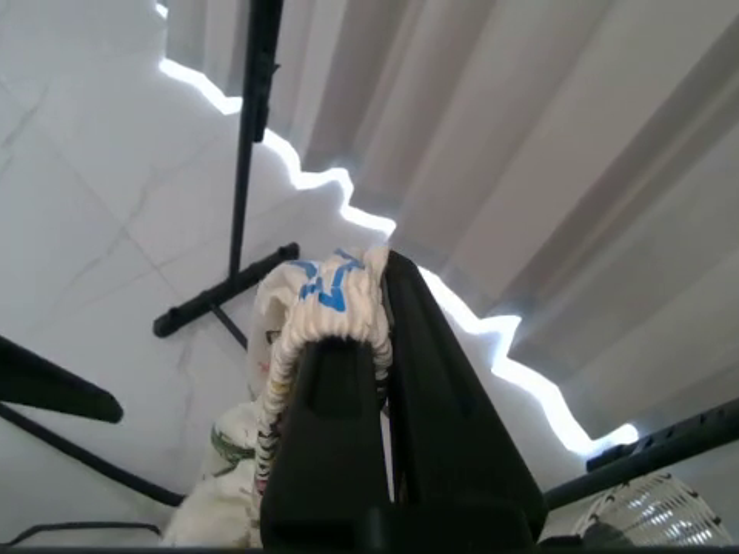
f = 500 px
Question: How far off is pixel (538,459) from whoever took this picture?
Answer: 111.9 centimetres.

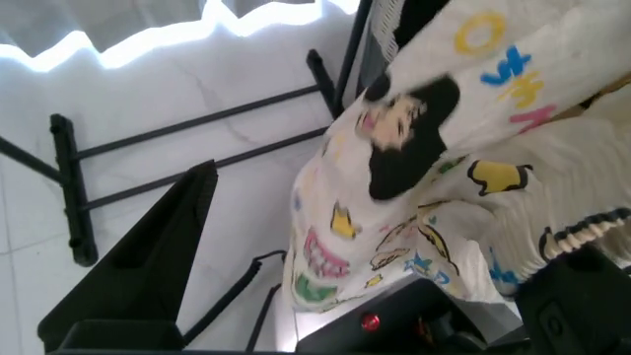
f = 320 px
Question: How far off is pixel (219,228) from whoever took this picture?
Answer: 79.9 centimetres.

